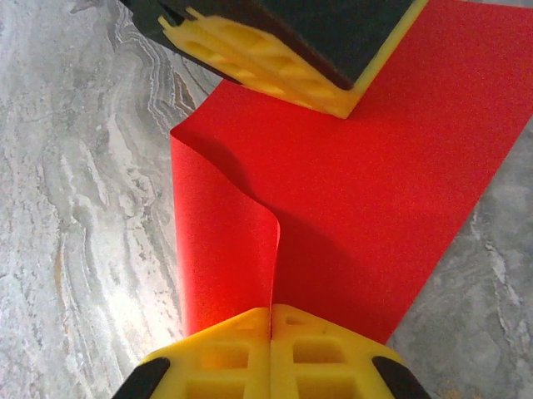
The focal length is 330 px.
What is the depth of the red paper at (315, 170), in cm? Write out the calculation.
Physical size ≈ 10.5 cm
Opposite edges: (173, 170), (495, 170)
Size in pixels = 495 - 173 = 322 px
Depth = focal length · physical size / size in pixels = 330 · 10.5 / 322 = 10.8 cm
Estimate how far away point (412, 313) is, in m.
0.092
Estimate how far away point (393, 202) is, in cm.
9.9
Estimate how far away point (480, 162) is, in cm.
9.7
